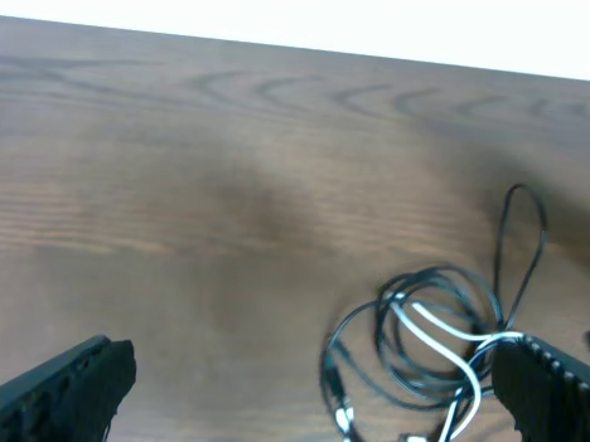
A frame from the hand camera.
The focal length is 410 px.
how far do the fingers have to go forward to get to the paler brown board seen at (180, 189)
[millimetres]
around 373 millimetres
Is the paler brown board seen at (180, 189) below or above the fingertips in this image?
above
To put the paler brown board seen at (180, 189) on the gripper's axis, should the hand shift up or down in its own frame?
down
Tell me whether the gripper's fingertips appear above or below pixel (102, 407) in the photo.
above
